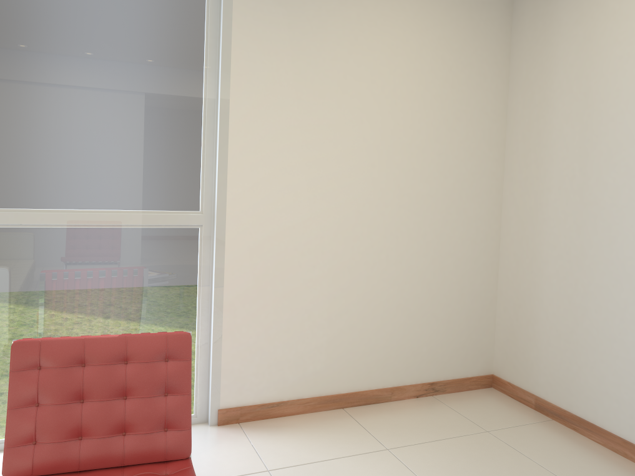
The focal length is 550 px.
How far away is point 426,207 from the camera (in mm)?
3790

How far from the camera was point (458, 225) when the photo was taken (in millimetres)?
3913

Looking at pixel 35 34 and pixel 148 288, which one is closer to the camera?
pixel 35 34

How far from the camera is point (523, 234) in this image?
386cm

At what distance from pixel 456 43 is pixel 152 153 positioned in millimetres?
2174

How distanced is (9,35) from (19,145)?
1.84ft

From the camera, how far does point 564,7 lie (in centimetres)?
348

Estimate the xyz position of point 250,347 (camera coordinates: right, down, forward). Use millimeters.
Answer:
(-405, 661, 3399)

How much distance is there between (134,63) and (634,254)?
9.76 feet

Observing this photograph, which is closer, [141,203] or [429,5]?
[141,203]

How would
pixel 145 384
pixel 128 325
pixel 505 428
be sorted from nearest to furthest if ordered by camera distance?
pixel 145 384, pixel 128 325, pixel 505 428

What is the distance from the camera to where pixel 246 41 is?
3171 mm

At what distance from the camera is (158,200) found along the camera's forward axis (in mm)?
3148

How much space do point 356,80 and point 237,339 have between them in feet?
5.80

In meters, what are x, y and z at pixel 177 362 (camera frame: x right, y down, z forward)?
(-0.59, 0.52, 2.37)

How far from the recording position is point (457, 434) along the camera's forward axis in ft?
11.1

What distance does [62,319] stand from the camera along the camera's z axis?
9.92ft

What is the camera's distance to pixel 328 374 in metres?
3.63

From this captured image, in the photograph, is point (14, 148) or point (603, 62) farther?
point (603, 62)

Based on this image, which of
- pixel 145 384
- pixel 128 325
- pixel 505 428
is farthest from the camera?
pixel 505 428

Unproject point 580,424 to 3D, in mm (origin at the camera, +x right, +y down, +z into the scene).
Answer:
(1608, 1136, 3446)

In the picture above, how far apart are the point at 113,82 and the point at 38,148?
526 millimetres

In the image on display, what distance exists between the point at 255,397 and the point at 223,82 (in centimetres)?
190
